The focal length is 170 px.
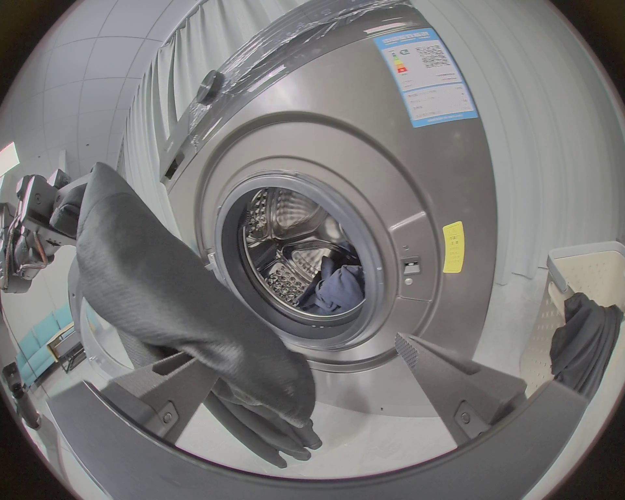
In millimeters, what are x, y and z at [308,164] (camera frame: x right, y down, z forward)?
(-6, -101, 188)

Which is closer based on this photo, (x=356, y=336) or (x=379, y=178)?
(x=379, y=178)

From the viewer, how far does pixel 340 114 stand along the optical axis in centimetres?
14.3

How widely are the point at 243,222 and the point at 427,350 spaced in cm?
35.4

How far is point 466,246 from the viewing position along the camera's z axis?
0.135 meters

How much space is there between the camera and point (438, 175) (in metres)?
0.128

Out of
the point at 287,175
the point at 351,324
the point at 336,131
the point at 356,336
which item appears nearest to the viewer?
the point at 336,131

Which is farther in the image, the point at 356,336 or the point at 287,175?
the point at 356,336

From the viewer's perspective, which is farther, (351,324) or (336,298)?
(336,298)

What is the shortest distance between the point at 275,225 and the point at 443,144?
573 mm

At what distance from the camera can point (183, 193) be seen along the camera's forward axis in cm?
30.9

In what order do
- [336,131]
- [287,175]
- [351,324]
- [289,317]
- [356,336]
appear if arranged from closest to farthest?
[336,131] → [287,175] → [356,336] → [351,324] → [289,317]

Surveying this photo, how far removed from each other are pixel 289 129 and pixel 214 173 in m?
0.168

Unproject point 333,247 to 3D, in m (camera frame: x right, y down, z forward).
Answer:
(0.065, -0.004, 0.538)

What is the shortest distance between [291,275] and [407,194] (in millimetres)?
543

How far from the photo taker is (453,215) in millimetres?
133

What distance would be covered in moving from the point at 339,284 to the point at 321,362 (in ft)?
0.599

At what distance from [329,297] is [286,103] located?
387 millimetres

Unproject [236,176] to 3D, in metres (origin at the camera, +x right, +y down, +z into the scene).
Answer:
(-0.122, -0.116, 0.242)

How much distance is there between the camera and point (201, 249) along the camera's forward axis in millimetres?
359

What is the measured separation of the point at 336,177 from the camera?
18.0cm

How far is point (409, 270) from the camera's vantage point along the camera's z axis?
177 mm

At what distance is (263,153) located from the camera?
8.11 inches
